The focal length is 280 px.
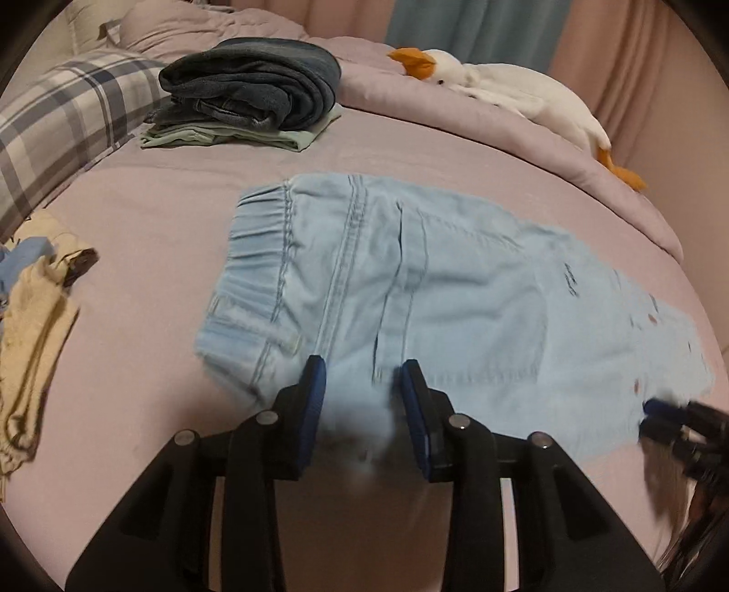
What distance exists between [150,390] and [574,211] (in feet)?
1.479

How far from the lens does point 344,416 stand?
0.106 m

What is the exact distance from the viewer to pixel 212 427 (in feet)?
0.312

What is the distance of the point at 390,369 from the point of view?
0.118 m

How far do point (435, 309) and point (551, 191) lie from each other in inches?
12.54

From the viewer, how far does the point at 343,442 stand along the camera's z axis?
10.1 cm

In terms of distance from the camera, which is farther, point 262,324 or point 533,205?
point 533,205

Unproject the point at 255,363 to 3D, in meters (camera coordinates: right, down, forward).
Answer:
(-0.046, 0.026, 0.108)

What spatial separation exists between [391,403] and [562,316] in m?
0.129

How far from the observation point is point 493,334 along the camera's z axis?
13.3 centimetres

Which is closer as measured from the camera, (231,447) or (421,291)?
(231,447)

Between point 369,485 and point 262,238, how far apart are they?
0.408ft

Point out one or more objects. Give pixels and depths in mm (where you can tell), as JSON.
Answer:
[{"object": "elastic waistband", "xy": [260, 255], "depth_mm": 130}, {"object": "goose plush", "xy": [501, 87]}, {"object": "pink bed", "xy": [151, 219]}, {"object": "plaid pillow", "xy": [59, 128]}]

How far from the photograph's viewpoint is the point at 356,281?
0.130 metres

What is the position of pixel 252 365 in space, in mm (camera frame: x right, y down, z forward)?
(-47, 27, 108)

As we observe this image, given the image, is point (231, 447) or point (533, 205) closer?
point (231, 447)

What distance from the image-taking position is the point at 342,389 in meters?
0.111

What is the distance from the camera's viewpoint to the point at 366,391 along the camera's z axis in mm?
112
